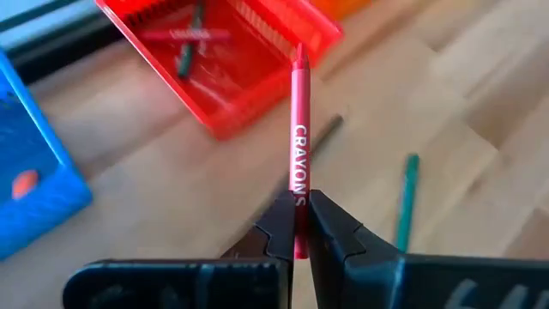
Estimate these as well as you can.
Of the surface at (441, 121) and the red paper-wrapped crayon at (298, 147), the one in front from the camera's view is the red paper-wrapped crayon at (298, 147).
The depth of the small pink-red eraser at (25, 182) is 176 millimetres.
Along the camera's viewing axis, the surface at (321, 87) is 235 millimetres out.
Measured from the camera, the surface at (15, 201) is 136 millimetres away.
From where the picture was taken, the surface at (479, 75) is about 256 millimetres away.
